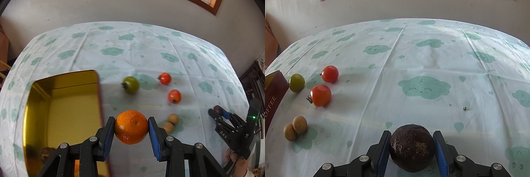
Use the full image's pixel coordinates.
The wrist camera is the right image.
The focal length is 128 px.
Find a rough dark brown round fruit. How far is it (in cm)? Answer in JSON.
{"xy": [411, 147], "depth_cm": 9.3}
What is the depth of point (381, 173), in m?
0.07
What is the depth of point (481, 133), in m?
0.12
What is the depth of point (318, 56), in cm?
27.3
